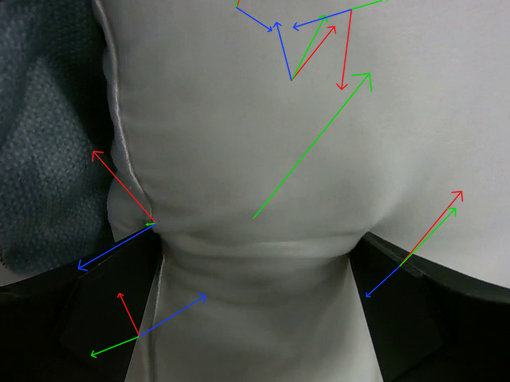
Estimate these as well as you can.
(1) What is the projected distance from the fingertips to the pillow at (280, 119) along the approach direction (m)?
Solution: The pillow at (280, 119) is 0.006 meters ahead.
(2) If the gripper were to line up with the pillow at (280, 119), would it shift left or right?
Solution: Right for the pillow at (280, 119).
